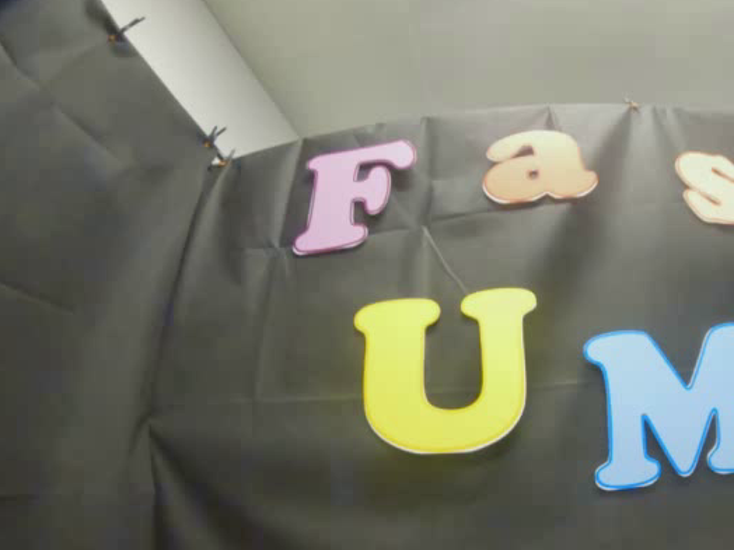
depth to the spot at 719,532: 17.3 in
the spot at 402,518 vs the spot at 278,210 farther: The spot at 278,210
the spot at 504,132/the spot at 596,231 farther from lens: The spot at 504,132
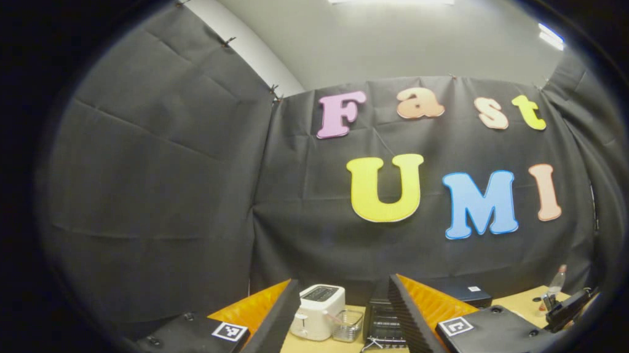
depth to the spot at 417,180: 29.7 in
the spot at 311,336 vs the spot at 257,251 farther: The spot at 257,251
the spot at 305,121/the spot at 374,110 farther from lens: The spot at 305,121
